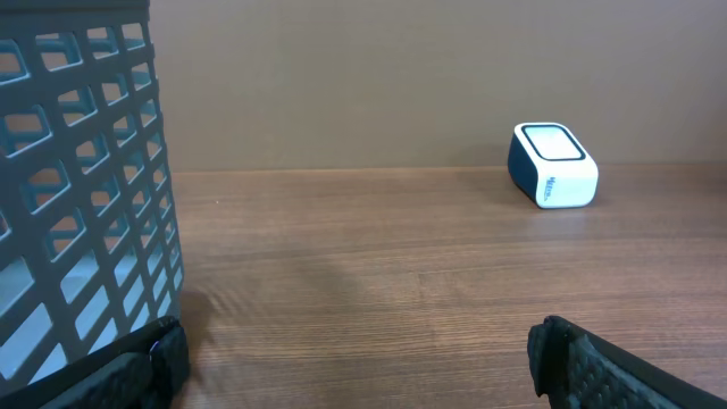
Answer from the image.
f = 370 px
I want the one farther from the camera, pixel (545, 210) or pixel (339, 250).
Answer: pixel (545, 210)
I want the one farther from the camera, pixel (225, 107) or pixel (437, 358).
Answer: pixel (225, 107)
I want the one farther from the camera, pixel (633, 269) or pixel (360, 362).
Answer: pixel (633, 269)
